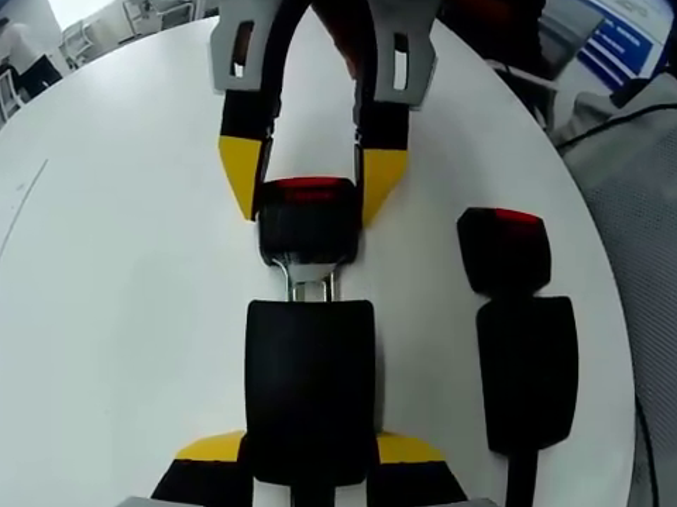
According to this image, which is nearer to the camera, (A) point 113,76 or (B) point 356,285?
(B) point 356,285

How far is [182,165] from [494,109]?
0.283m

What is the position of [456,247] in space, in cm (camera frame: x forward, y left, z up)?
(16.3, -6.8, 0.5)

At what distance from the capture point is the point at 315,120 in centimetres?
21.0

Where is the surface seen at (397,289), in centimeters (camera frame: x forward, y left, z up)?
(14.9, -3.0, -1.8)

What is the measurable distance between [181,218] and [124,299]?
0.059 meters

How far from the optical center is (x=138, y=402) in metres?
0.112

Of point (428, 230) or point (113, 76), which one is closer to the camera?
point (428, 230)

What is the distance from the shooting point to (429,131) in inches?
8.37

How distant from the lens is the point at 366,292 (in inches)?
5.79

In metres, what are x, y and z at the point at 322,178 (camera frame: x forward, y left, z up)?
(0.148, 0.008, 0.038)

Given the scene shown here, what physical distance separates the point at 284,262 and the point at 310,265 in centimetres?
1.3

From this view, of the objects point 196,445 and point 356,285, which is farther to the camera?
point 356,285

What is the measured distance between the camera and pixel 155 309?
13.6 cm

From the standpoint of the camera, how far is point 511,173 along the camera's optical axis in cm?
20.0

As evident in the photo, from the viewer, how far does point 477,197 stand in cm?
18.3

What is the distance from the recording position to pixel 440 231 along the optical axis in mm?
168

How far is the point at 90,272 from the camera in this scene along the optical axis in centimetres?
14.3

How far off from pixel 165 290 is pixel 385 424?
13.1 cm

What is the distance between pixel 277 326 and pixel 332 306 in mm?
22

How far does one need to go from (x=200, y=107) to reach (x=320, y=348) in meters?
0.232

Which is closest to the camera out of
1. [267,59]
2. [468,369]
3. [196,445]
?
[196,445]

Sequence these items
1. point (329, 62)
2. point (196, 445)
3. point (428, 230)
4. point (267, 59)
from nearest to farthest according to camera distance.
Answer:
point (196, 445) → point (267, 59) → point (428, 230) → point (329, 62)
